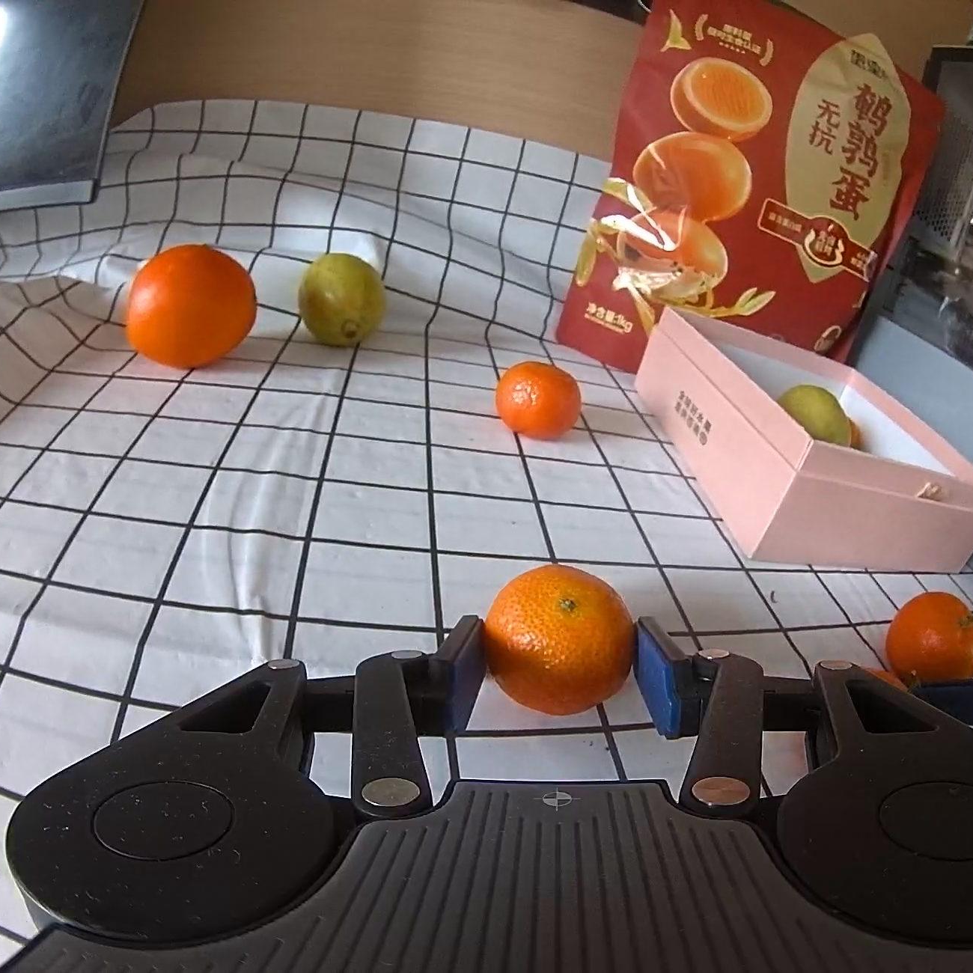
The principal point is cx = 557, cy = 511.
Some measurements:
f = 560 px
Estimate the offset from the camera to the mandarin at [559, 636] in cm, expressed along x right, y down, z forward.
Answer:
(0.1, 3.5, 13.3)
